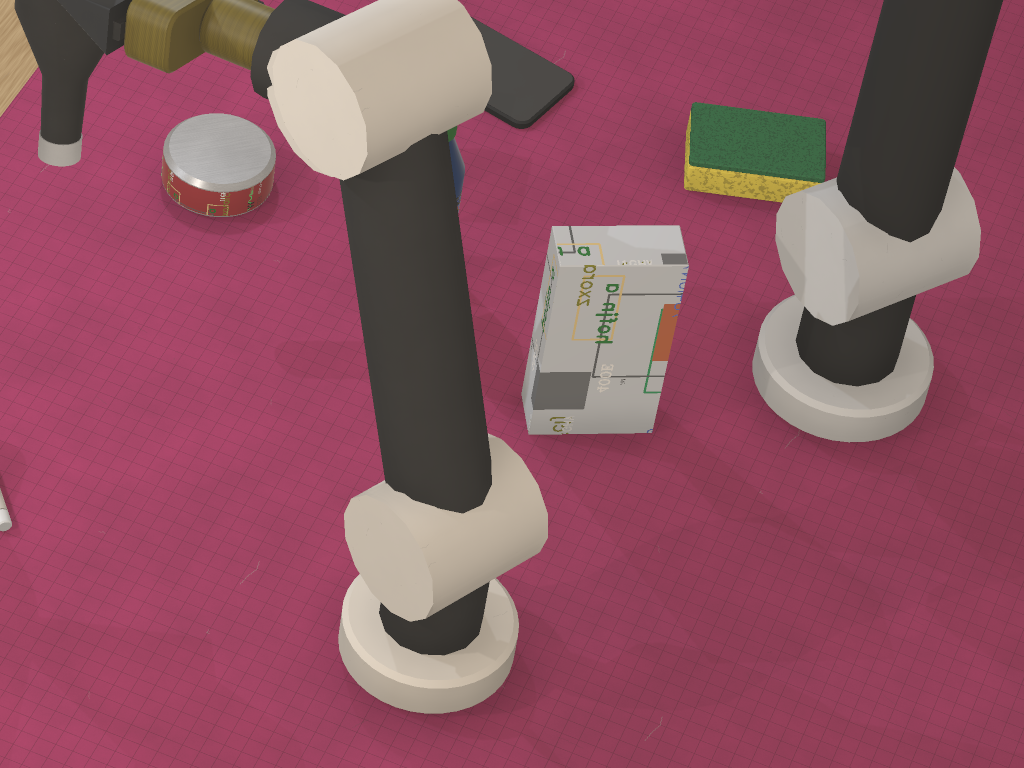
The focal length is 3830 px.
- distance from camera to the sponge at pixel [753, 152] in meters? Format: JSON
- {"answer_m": 2.97}
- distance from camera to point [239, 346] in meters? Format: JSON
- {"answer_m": 2.80}
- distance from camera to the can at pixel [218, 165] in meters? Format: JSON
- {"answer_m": 2.88}
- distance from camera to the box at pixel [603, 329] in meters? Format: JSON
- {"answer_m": 2.70}
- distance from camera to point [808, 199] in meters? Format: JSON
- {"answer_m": 2.70}
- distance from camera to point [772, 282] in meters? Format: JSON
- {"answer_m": 2.92}
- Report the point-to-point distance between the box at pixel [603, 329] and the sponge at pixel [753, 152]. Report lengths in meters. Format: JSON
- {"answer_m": 0.32}
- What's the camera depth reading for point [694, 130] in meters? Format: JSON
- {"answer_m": 2.97}
